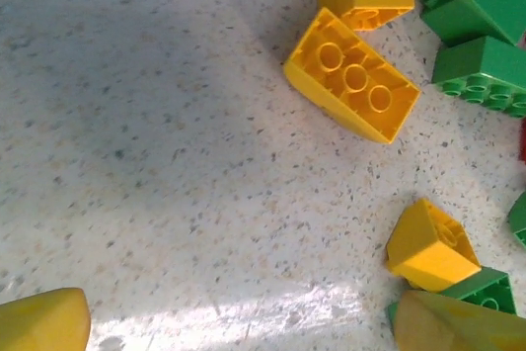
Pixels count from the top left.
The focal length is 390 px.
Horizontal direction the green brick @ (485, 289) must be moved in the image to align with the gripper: left.
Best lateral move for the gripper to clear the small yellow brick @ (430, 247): left.
